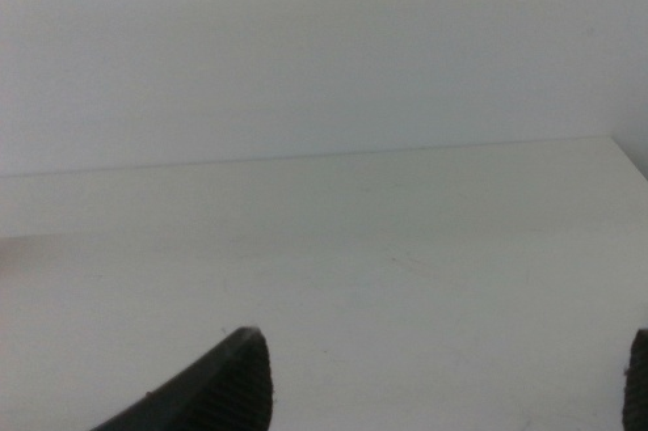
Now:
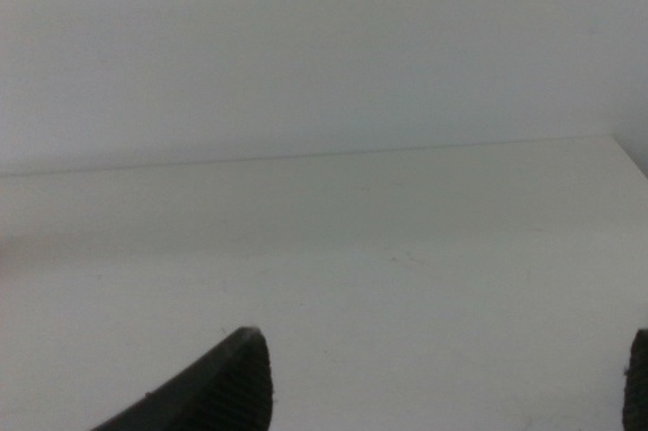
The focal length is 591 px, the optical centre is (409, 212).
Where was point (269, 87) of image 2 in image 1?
[269, 87]
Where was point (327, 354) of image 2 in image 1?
[327, 354]
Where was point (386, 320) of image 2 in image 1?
[386, 320]
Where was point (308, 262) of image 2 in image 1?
[308, 262]
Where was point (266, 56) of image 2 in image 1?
[266, 57]
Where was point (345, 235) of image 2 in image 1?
[345, 235]
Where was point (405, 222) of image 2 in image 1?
[405, 222]
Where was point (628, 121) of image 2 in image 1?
[627, 122]
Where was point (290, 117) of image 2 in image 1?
[290, 117]
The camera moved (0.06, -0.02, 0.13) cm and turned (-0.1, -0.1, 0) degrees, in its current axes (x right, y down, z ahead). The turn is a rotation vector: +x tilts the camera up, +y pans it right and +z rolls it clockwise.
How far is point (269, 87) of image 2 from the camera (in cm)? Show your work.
Match in image 1: (269, 87)
Lens distortion: small
With the camera's turn undone = (269, 87) rotated by (0.1, 0.1, 0) degrees = (270, 86)
Parallax in x = 270 - 269 = 1 px, too small to triangulate
Depth ~ 61.7 cm
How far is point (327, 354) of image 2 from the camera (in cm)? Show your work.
Match in image 1: (327, 354)
Lens distortion: small
With the camera's turn undone = (327, 354) rotated by (0.1, 0.1, 0) degrees = (328, 353)
Parallax in x = 328 - 327 = 1 px, too small to triangulate
Depth ~ 36.9 cm
